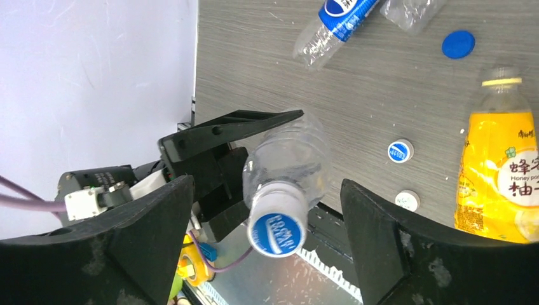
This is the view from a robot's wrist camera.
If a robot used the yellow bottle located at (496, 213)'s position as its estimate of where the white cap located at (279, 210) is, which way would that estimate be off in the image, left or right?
right

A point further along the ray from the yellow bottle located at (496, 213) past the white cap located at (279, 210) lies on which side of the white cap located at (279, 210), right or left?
left

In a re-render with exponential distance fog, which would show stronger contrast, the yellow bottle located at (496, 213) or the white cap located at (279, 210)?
the white cap

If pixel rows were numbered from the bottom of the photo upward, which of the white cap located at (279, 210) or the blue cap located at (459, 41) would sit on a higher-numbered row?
the blue cap

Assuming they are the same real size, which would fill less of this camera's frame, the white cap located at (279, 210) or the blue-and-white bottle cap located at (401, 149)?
the blue-and-white bottle cap

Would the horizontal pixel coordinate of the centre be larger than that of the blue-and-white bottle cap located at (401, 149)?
no

